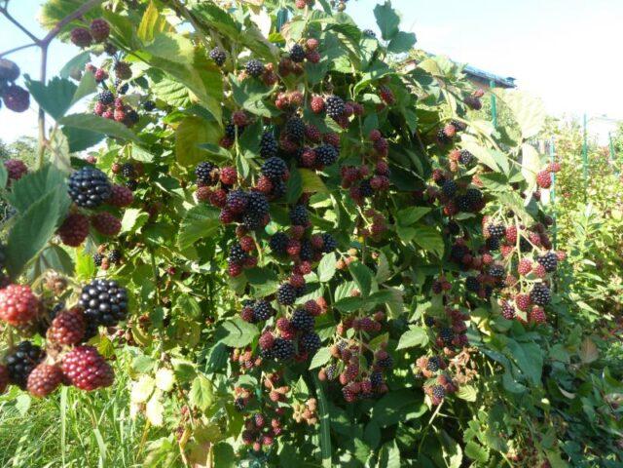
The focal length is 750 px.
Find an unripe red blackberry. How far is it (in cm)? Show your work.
Location: (87, 369)
Opposite edges: (63, 356), (112, 382)
Span in pixels = √((112 − 63)² + (382 − 356)²) = 55 px
Actual span ≈ 2.9 cm
Distance = focal length × actual span ÷ span in pixels = 750 × 2.9 ÷ 55 = 39.5 cm
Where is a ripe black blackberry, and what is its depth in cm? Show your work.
Location: (104, 302)
Opposite edges: (82, 291), (127, 313)
Span in pixels = √((127 − 82)² + (313 − 291)²) = 50 px
Actual span ≈ 2.7 cm
Distance = focal length × actual span ÷ span in pixels = 750 × 2.7 ÷ 50 = 40.5 cm
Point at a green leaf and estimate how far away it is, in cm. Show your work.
Location: (34, 230)
Opposite edges: (8, 270), (62, 186)
Span in pixels = √((62 − 8)² + (270 − 186)²) = 100 px
Actual span ≈ 5.0 cm
Distance = focal length × actual span ÷ span in pixels = 750 × 5.0 ÷ 100 = 37.5 cm
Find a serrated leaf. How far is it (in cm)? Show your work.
Location: (98, 126)
Opposite edges: (60, 119), (137, 137)
Span in pixels = √((137 − 60)² + (137 − 119)²) = 79 px
Actual span ≈ 4.7 cm
Distance = focal length × actual span ÷ span in pixels = 750 × 4.7 ÷ 79 = 44.6 cm
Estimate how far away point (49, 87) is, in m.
0.416
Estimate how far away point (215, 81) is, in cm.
59.1
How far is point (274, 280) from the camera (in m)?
0.640
